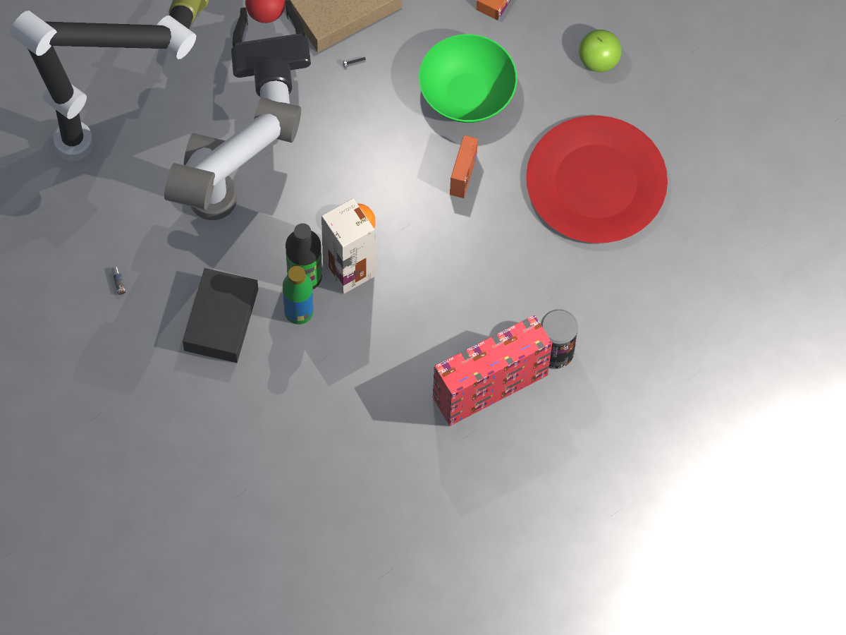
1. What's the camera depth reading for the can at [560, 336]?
The can at [560, 336] sits about 17.8 feet away.
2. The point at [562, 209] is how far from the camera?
18.5 feet.
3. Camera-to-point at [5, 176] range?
I'd estimate 18.6 feet.
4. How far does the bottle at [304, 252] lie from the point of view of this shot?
Looks like 17.9 feet.
